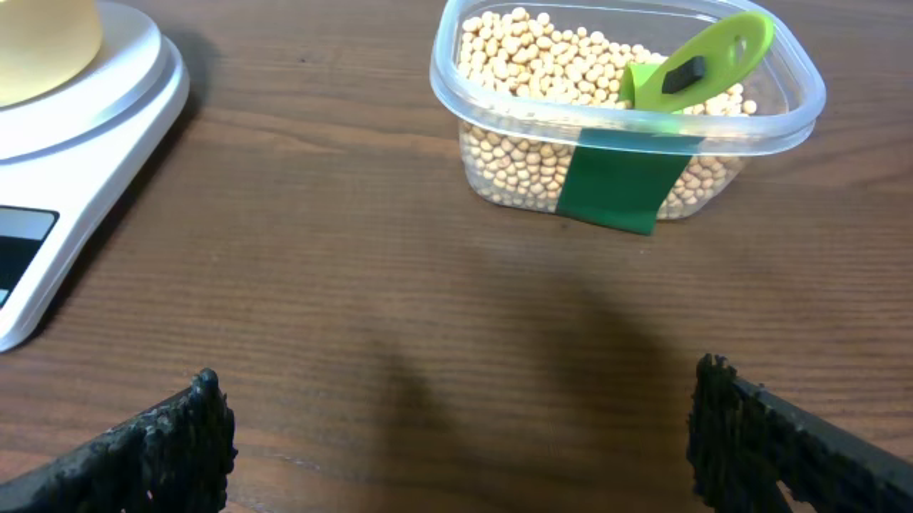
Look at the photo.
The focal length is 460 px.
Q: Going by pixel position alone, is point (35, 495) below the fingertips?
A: Yes.
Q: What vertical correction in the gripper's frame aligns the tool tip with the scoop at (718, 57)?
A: Up 2.7 inches.
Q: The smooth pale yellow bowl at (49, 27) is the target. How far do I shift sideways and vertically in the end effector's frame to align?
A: Left 7.2 inches; up 3.1 inches.
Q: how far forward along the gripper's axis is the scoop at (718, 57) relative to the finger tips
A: About 3.4 inches.
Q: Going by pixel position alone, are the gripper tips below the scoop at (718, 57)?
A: Yes.
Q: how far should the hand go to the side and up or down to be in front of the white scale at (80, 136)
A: Left 7.2 inches; up 1.2 inches.
